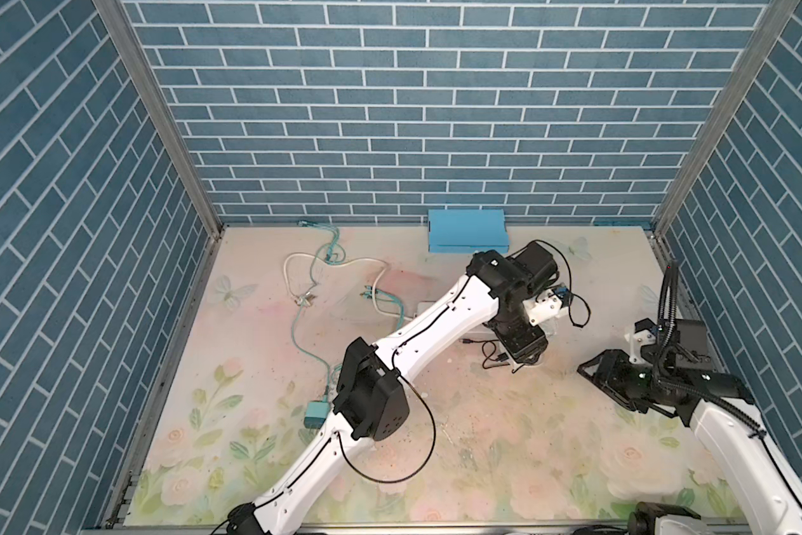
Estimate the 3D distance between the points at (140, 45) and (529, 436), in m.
1.060
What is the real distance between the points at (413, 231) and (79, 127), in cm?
72.7
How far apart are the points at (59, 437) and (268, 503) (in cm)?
36.5
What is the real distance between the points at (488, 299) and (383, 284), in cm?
49.9
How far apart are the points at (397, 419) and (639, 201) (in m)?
0.932
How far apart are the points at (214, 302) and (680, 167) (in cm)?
116.3
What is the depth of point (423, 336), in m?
0.613
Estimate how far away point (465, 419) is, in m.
0.907
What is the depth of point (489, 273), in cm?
66.2
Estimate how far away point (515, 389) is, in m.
0.948
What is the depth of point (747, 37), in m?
0.907
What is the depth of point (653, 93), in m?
0.988
